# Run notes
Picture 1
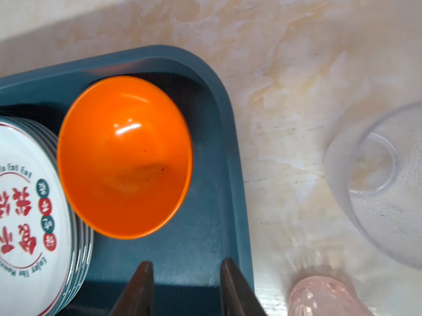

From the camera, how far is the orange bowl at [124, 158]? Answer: about 7.9 in
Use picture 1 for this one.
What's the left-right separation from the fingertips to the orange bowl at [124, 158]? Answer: left: 2.0 in
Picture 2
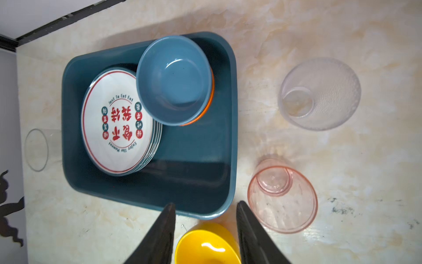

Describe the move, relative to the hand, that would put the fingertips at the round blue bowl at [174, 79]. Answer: left: 1.9 in, up: 1.6 in, forward: 7.3 in
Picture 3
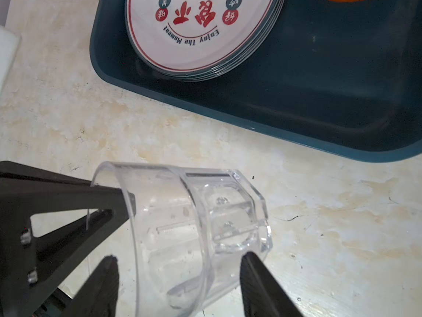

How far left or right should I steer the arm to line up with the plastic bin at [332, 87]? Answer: right: 6.4 in
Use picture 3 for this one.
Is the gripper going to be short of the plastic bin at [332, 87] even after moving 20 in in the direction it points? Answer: no
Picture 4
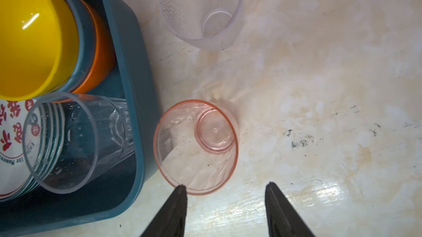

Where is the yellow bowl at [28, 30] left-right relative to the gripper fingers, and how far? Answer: left: 8.3 in
